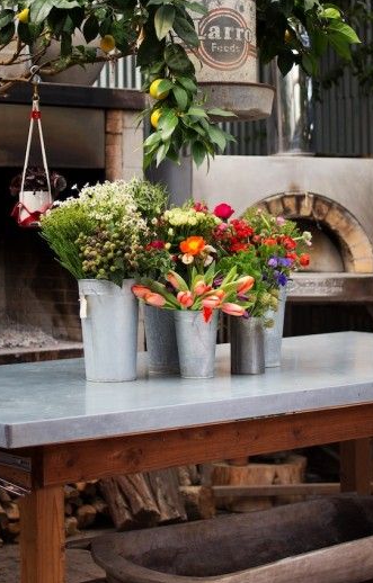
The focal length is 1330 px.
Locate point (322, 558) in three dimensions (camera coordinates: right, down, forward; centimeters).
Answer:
(44, 87, 442)

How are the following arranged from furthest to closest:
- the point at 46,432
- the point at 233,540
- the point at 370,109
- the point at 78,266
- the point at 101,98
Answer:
the point at 370,109
the point at 101,98
the point at 233,540
the point at 78,266
the point at 46,432

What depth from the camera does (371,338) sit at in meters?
5.62

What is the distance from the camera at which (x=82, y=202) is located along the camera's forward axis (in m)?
4.21

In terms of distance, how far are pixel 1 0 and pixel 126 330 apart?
1219mm

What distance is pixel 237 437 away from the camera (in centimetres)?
409

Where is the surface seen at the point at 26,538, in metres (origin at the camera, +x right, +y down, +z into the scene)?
(-0.44, 0.68, 3.71)

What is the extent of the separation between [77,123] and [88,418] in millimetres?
3776

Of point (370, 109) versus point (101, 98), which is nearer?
point (101, 98)

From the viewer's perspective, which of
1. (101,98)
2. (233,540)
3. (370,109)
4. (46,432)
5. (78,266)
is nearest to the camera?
(46,432)

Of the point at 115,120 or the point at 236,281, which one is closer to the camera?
the point at 236,281

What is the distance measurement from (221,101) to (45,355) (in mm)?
2919

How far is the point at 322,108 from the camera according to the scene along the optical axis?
8792 mm

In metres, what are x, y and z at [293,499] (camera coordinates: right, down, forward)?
(0.57, 1.09, 7.14)

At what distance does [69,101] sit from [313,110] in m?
2.14

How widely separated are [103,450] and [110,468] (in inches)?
2.5

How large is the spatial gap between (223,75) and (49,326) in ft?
11.5

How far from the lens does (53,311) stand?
753 centimetres

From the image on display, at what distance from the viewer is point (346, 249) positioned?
774 cm

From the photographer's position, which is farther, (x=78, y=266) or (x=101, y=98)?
(x=101, y=98)

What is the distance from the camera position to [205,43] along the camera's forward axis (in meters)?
4.24

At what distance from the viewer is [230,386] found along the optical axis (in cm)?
411

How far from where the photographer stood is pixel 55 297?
24.7ft
